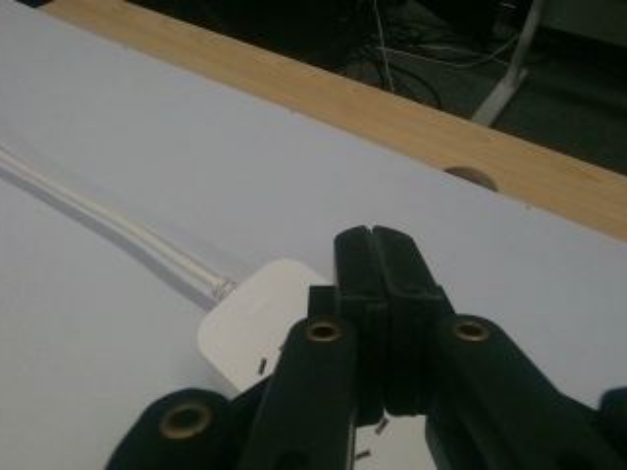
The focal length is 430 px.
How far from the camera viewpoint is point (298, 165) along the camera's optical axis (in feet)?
1.051

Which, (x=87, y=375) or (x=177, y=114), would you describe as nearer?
(x=87, y=375)

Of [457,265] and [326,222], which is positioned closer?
[457,265]

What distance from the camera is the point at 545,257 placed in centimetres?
26.9

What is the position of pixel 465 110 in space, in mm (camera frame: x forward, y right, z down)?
(1631, 588, -482)

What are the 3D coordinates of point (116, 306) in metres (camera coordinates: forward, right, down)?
(0.243, -0.112, 0.041)

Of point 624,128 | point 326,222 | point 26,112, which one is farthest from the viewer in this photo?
point 624,128

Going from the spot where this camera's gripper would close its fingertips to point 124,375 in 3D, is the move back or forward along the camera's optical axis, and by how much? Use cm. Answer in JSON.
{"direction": "forward", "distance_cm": 10.7}

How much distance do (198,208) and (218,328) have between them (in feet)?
0.375

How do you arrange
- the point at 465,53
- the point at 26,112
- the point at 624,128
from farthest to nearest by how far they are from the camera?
the point at 465,53, the point at 624,128, the point at 26,112

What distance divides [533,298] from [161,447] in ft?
0.813

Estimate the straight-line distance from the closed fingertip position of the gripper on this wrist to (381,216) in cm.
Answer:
18.2

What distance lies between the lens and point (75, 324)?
0.236m

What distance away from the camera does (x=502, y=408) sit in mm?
53

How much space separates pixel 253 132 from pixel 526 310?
23.5 centimetres

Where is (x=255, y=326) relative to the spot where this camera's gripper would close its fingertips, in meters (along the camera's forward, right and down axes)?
(0.090, -0.038, 0.037)

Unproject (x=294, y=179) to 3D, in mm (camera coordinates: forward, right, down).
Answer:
(311, -13, -41)

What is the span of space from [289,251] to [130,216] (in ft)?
0.362

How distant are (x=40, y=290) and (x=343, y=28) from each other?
1.702 m

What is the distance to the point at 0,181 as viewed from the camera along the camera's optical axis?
30.6cm

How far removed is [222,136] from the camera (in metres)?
0.341

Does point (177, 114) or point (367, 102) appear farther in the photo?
point (367, 102)

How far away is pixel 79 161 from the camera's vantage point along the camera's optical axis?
32.0cm

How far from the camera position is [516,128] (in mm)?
1566

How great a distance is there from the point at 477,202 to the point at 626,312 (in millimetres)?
110

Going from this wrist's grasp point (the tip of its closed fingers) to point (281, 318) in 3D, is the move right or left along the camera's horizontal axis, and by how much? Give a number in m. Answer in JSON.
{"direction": "left", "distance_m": 0.027}

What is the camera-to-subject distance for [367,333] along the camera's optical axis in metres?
0.076
